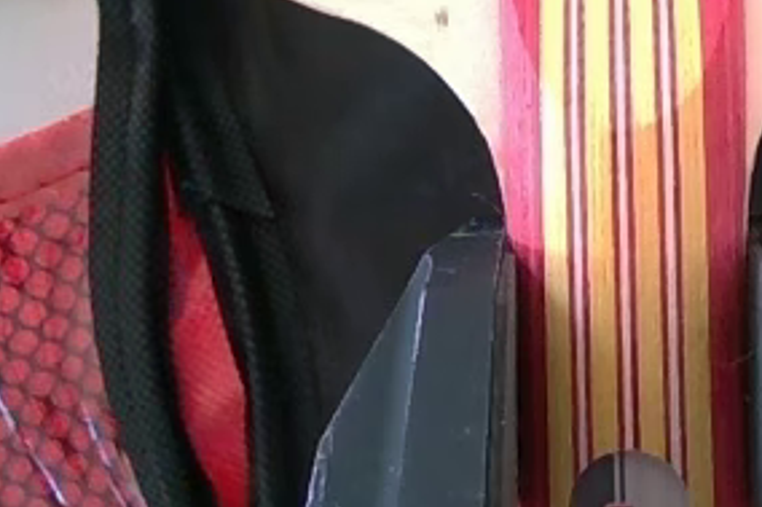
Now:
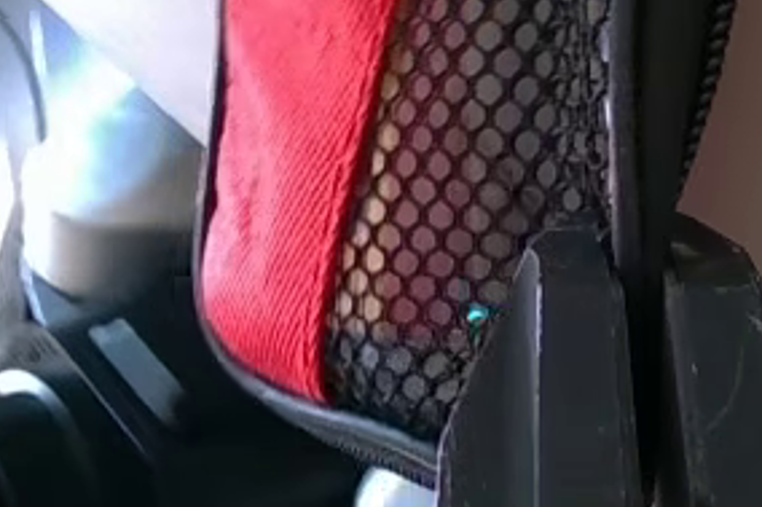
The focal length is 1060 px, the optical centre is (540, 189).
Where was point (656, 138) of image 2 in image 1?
moved
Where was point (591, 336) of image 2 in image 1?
on the gripper
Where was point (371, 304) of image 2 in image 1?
out of view
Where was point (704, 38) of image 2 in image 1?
moved
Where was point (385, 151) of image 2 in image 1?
out of view
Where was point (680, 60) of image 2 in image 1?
moved
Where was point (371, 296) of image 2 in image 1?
out of view
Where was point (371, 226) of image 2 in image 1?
out of view
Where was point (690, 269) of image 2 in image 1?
on the gripper
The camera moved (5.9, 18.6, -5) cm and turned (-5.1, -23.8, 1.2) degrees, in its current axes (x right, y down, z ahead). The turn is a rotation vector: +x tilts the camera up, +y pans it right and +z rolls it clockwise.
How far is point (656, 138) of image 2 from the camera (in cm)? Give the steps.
In image 1: it moved, so can't triangulate
Estimated depth ≈ 11.8 cm
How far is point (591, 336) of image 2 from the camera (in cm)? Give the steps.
In image 1: it moves with the camera, so can't triangulate
Estimated depth ≈ 10.5 cm
